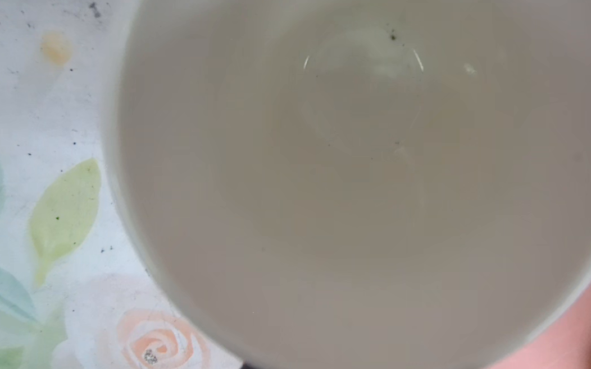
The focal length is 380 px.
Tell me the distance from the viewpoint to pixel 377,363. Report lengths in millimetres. 70 millimeters
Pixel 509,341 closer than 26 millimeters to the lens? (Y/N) N
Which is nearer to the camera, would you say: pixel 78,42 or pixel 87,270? pixel 78,42
